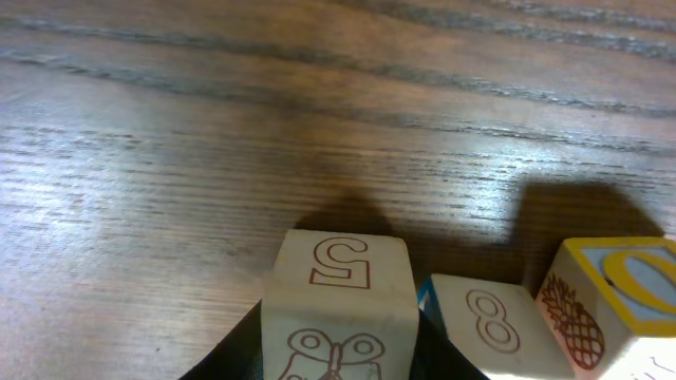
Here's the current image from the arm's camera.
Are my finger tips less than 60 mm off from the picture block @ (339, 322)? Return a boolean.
True
